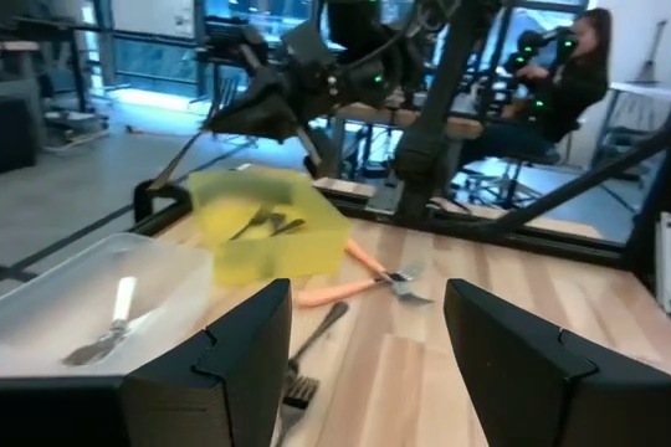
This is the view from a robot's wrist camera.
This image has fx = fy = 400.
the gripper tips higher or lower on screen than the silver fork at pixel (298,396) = higher
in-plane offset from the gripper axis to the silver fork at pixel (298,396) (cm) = left by 4, down by 20
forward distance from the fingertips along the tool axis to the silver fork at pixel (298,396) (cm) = 18
